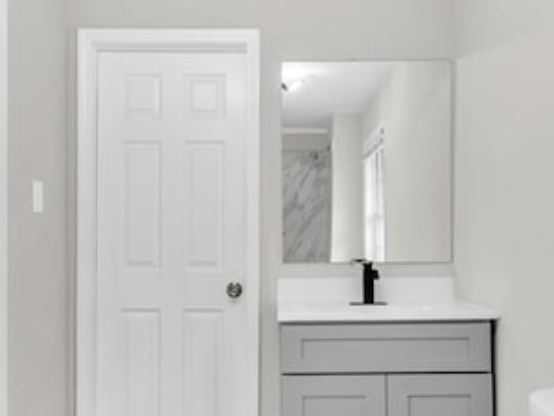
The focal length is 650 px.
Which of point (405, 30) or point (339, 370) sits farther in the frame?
point (405, 30)

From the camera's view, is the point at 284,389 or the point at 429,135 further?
the point at 429,135

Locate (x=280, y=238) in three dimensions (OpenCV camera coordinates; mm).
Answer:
(16, 139, 2880)

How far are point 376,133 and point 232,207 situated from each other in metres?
0.71

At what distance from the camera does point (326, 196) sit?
9.44ft

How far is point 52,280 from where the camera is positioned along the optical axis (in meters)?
2.63

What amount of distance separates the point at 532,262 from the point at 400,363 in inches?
23.5

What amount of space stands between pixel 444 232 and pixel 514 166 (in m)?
0.75

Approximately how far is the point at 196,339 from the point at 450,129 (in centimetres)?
146

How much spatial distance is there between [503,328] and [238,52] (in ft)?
5.36

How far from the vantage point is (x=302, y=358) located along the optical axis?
2.29 m

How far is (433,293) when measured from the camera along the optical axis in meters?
2.87

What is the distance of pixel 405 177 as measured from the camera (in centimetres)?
285

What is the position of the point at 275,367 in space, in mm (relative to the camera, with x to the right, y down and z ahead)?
(-8, 708, 2827)

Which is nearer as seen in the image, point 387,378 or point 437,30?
point 387,378

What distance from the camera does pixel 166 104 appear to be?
2.96 metres

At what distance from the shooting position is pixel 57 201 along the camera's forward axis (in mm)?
2742

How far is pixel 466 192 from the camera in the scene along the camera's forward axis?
273 cm

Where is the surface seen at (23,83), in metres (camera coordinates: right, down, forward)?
(-0.91, -0.44, 2.36)

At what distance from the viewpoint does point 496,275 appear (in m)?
2.35

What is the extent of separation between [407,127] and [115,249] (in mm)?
1401
